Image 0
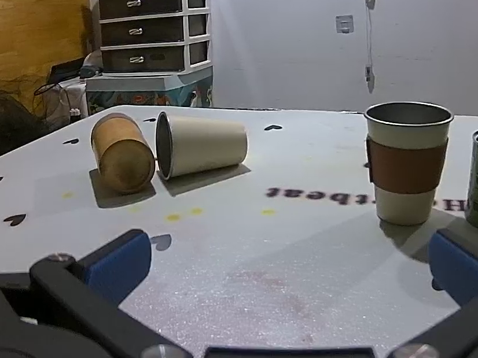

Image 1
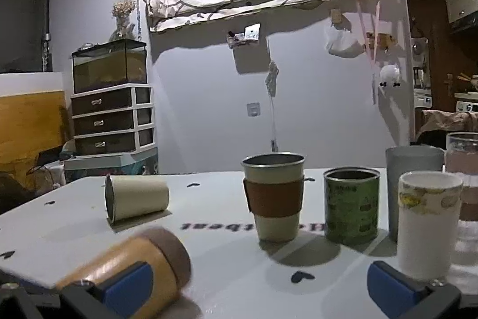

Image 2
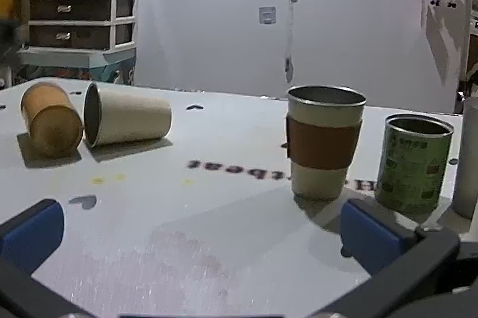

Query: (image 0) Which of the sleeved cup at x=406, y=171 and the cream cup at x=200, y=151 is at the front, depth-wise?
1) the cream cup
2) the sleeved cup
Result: 2)
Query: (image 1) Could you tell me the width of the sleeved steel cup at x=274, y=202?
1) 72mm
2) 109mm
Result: 1)
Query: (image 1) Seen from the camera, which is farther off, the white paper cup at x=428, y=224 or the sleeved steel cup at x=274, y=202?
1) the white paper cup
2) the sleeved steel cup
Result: 2)
